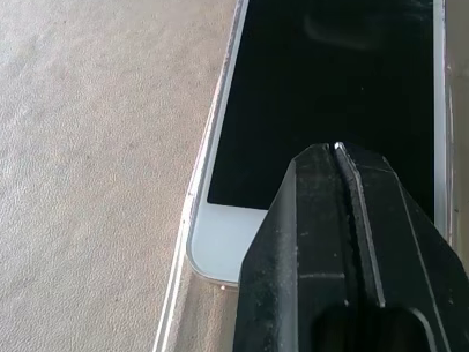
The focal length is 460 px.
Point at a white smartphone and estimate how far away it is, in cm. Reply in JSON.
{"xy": [335, 59], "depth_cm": 12.0}
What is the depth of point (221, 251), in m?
0.101
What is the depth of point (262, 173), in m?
0.108
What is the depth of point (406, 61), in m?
0.118
